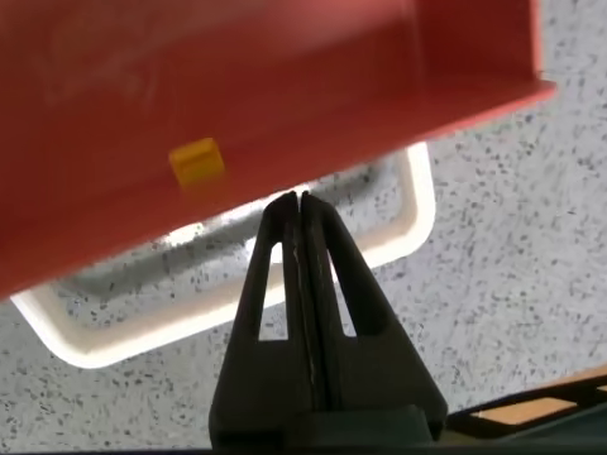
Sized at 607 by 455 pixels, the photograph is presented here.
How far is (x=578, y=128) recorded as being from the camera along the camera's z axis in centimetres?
20.3

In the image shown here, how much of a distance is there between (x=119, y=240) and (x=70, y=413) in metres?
0.129

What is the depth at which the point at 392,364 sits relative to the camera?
7.4 centimetres

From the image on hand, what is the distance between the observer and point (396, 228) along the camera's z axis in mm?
192

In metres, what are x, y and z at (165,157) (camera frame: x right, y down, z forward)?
(-0.055, -0.028, 0.157)

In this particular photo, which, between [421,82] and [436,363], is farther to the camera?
[436,363]

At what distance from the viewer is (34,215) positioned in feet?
0.499

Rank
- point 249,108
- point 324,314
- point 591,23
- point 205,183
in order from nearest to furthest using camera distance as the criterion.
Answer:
point 324,314, point 205,183, point 249,108, point 591,23

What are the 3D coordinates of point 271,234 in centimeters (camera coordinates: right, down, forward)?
(-0.9, 0.2, 10.8)

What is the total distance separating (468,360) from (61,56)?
249mm

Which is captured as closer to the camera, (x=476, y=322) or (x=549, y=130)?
(x=549, y=130)

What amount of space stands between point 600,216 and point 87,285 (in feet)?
0.838

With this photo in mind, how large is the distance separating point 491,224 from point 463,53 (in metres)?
0.092

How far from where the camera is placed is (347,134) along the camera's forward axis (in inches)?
5.40

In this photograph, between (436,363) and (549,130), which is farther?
(436,363)

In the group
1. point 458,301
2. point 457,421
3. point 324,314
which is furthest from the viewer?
point 457,421

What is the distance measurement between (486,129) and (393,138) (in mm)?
86

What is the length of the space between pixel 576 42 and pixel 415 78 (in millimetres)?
75

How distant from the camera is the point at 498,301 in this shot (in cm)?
23.1

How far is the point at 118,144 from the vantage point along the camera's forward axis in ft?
0.495

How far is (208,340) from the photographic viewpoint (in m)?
0.194

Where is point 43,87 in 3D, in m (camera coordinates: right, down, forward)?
(-0.093, -0.050, 0.138)

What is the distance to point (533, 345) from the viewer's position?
251 mm
